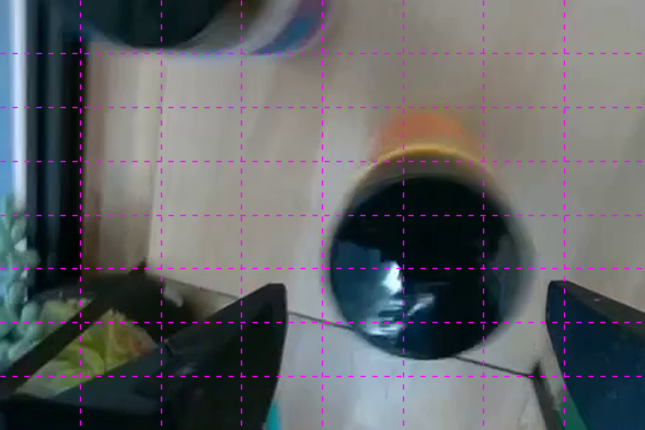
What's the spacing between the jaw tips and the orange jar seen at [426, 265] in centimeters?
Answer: 0.9 centimeters.
